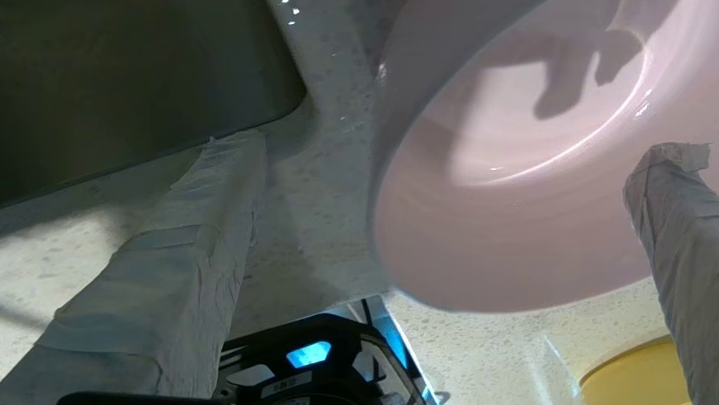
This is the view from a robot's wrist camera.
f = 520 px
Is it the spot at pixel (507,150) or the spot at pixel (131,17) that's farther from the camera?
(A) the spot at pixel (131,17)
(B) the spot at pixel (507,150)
(B) the spot at pixel (507,150)

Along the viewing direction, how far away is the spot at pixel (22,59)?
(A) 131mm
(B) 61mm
(A) 131mm

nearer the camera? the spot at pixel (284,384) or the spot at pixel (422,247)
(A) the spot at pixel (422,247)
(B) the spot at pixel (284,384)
(A) the spot at pixel (422,247)

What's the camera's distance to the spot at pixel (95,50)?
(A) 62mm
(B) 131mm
(B) 131mm

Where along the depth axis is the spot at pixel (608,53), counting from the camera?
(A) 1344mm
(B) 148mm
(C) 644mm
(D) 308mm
(B) 148mm

